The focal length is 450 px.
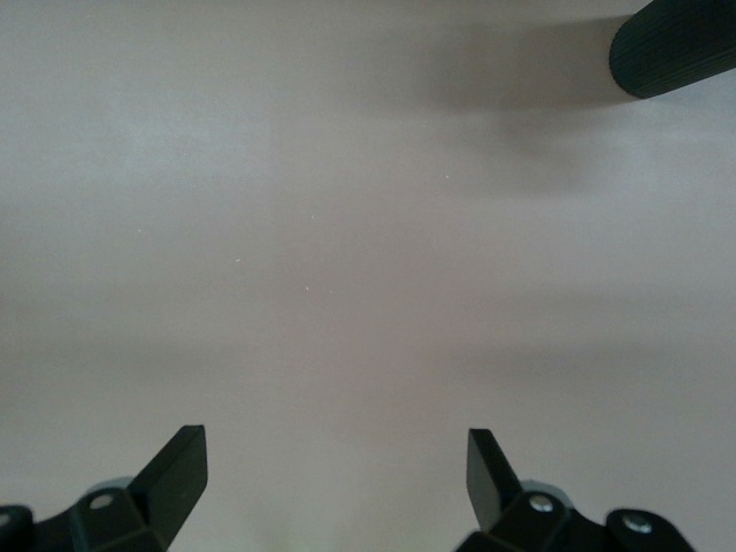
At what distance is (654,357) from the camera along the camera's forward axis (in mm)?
584

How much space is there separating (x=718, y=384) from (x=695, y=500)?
172mm

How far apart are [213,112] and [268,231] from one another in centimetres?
15.8

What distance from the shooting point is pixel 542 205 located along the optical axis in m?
0.552

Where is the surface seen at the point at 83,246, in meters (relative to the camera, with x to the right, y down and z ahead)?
(-0.371, -0.040, 0.570)

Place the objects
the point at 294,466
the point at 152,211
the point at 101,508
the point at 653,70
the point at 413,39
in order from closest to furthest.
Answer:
the point at 101,508, the point at 653,70, the point at 413,39, the point at 152,211, the point at 294,466

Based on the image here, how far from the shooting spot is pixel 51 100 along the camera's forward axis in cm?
53.9

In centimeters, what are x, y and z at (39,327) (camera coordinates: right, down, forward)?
(-44.3, 6.6, 59.0)

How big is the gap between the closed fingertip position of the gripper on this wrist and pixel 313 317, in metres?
0.423

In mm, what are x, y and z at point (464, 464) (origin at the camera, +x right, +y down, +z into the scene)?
(129, 258, 614)

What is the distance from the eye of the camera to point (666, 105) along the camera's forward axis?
530mm

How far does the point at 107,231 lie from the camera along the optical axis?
566mm

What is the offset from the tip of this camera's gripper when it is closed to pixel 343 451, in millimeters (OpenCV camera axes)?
(-27, 180, 450)

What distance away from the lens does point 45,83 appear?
1.757 ft

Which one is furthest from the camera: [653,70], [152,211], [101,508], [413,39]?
[152,211]

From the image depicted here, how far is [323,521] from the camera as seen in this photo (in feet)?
2.078

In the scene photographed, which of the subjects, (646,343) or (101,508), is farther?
(646,343)

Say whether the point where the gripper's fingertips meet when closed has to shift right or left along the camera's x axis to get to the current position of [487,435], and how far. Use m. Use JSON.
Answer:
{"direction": "right", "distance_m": 0.046}

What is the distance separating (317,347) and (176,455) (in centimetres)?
46.3

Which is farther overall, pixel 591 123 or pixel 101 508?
pixel 591 123

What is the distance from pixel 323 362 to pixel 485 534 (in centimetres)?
51.3

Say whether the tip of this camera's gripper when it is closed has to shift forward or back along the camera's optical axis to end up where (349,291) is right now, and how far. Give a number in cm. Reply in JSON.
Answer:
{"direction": "forward", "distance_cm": 41.1}

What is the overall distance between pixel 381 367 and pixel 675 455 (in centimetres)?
42.6

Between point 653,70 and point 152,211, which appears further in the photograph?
point 152,211

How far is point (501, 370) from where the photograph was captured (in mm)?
590

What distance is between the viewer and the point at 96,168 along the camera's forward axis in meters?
0.552

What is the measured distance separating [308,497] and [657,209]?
601 mm
